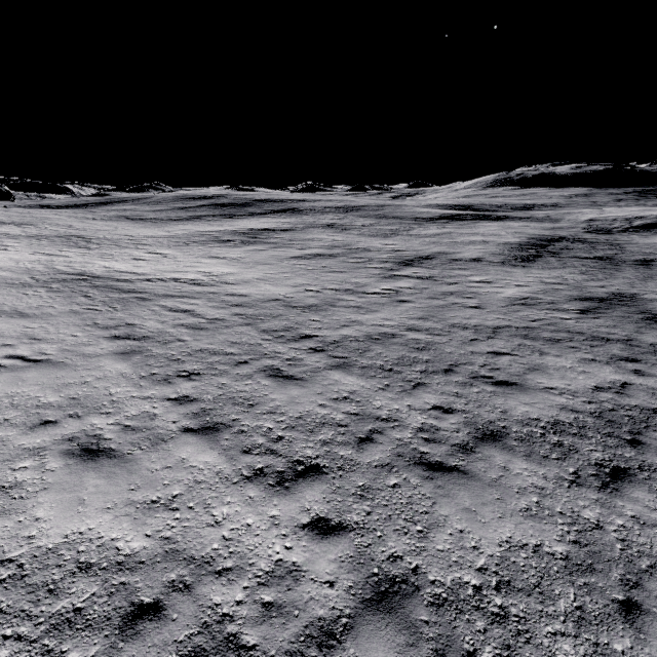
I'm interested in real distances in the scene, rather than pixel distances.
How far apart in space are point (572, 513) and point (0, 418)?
394 inches

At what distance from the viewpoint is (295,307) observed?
1385 centimetres

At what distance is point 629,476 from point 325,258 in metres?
21.3

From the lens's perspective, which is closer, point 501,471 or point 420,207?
point 501,471

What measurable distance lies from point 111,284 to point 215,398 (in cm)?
1119

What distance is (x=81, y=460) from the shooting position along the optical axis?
532 centimetres

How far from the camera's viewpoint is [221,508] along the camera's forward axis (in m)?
4.89

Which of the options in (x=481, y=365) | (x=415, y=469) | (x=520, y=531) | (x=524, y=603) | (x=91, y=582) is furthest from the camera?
(x=481, y=365)

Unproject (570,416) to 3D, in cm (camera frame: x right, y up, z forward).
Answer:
(570, -207, 775)

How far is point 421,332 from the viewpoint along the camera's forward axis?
12008mm

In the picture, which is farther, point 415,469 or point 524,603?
point 415,469

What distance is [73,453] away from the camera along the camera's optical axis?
5.43m

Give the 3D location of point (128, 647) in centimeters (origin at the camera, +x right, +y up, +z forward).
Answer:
(-202, -323, 333)

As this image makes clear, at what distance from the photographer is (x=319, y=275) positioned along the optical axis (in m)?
19.8

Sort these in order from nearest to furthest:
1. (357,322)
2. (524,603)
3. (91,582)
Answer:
(91,582), (524,603), (357,322)

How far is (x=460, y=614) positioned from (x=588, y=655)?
1387 millimetres

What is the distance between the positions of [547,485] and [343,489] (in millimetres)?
3706

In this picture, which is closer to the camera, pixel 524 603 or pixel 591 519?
pixel 524 603

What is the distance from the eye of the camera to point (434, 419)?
741 centimetres

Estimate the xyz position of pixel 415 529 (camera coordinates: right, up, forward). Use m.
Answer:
(1.30, -3.00, 4.91)

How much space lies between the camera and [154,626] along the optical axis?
11.5ft

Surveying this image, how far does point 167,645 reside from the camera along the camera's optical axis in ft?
11.1

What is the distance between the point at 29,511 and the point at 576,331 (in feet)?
52.3
